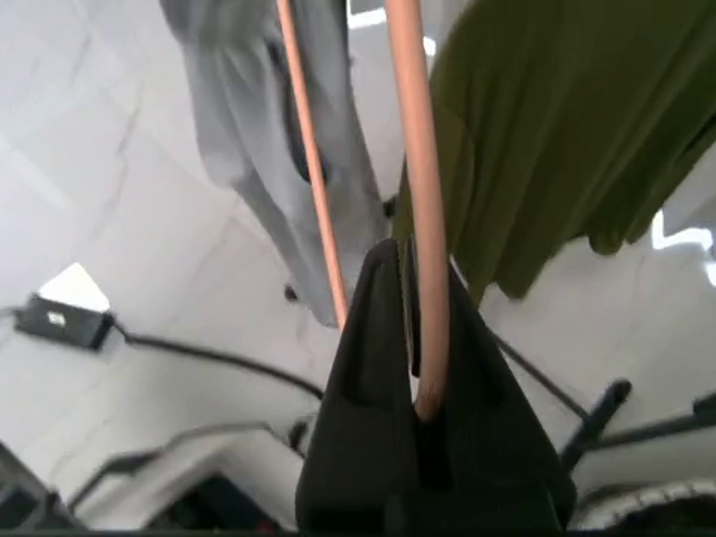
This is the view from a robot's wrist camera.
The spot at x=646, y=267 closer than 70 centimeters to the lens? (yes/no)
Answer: No
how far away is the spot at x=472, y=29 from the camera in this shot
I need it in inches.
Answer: 14 inches
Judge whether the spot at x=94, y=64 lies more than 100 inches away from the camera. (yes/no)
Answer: No
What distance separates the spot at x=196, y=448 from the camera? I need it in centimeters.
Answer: 84 centimeters
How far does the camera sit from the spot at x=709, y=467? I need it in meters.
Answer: 1.05 meters
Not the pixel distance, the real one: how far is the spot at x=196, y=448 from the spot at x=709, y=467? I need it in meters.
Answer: 1.09 meters
